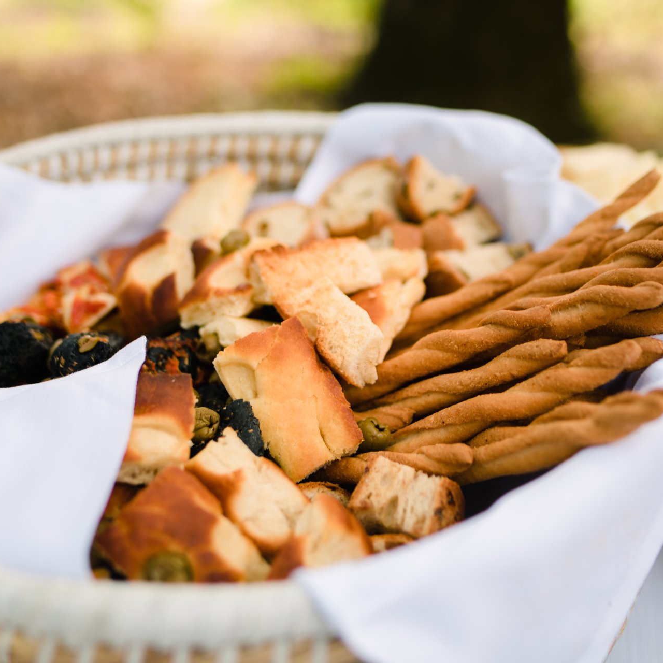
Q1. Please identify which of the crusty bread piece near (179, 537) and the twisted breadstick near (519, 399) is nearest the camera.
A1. The crusty bread piece.

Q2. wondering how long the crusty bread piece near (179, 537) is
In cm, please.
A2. 6 cm.

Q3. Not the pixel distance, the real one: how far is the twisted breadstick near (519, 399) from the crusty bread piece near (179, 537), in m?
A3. 0.14 m.

